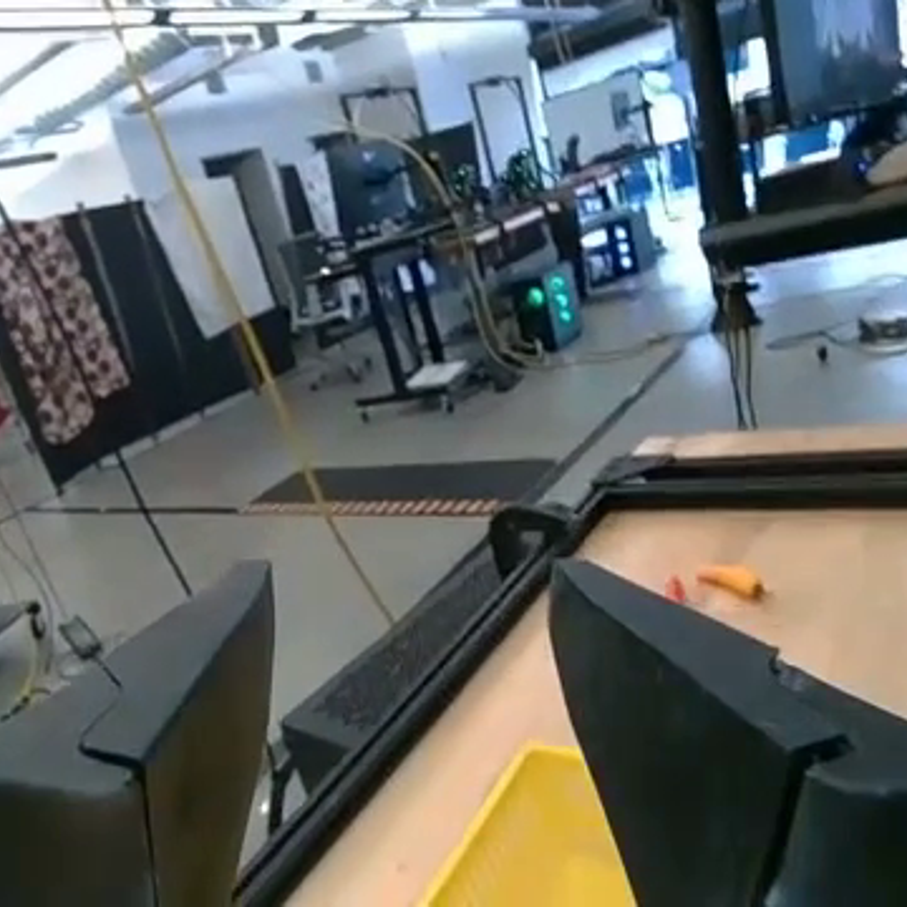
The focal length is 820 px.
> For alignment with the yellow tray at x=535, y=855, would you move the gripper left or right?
right
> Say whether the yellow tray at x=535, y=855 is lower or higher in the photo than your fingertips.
lower
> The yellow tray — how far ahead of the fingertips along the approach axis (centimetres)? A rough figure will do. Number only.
19
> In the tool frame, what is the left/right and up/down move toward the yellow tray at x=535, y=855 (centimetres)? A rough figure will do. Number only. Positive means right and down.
7, 24
